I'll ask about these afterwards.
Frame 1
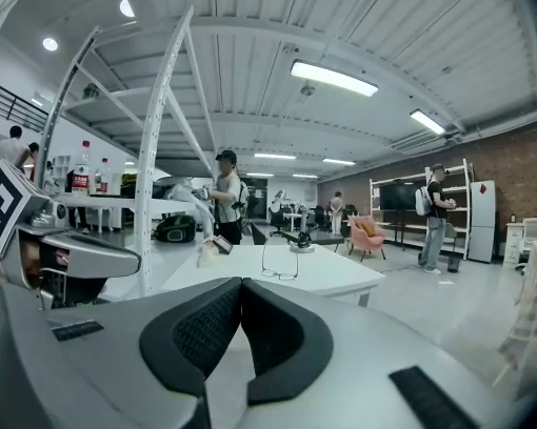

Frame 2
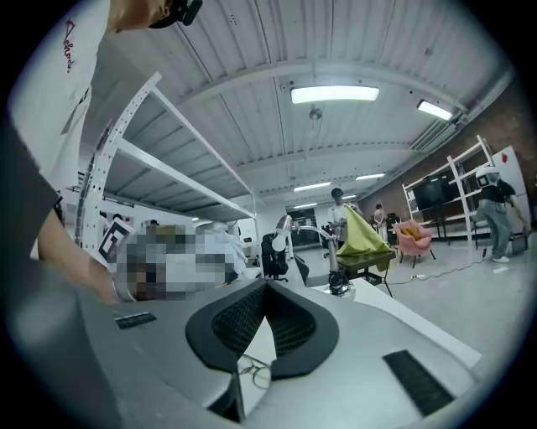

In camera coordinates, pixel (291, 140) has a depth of 93 inches.
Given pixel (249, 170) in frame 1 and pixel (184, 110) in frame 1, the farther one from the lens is pixel (249, 170) in frame 1.
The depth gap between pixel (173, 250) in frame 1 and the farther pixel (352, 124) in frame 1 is 79 inches.
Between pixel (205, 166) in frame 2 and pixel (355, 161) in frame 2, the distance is 156 inches.
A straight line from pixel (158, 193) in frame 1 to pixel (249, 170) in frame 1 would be 153 inches long.
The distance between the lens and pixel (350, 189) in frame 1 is 205 inches.
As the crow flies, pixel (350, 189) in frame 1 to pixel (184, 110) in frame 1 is 213 inches.
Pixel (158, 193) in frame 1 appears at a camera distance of 40 inches.
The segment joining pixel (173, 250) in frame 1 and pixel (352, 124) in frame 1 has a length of 161 inches.
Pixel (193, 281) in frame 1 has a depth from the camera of 19 inches.
